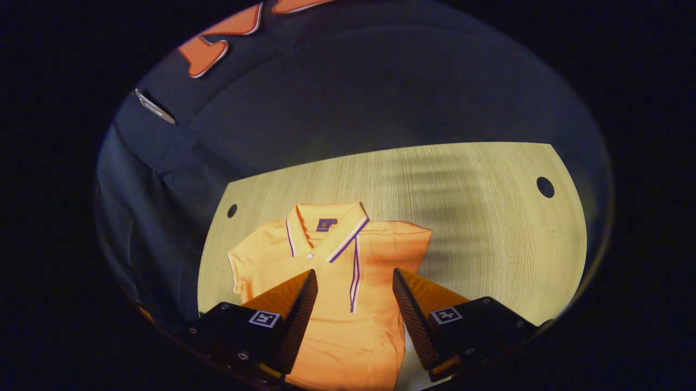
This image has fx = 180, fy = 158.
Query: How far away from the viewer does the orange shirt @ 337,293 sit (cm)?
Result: 23.4
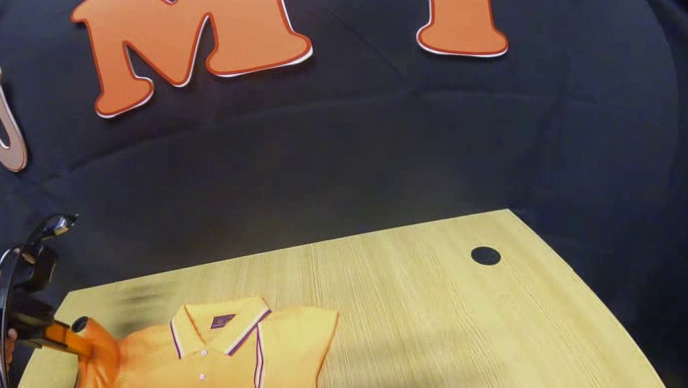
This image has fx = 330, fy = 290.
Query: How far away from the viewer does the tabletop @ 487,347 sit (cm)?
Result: 32.5
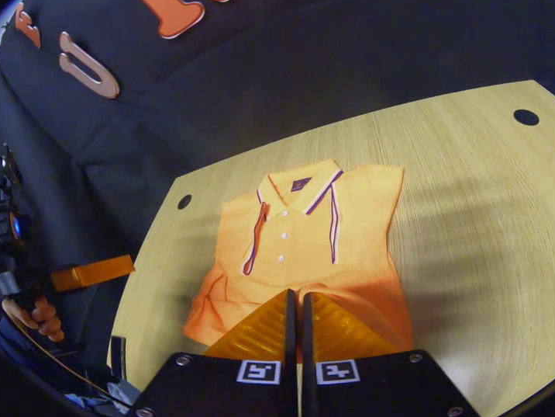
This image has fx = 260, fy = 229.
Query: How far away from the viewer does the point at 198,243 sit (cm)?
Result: 49.2
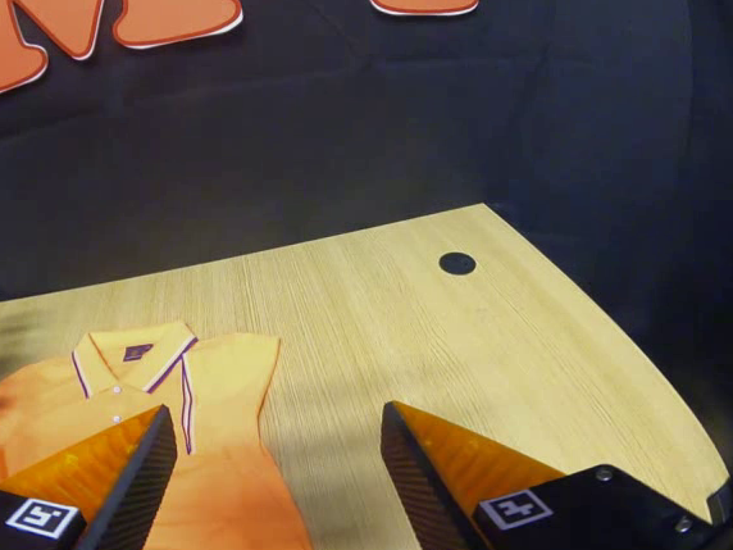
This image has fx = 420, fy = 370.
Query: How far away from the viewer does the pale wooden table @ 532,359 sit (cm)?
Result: 43.1
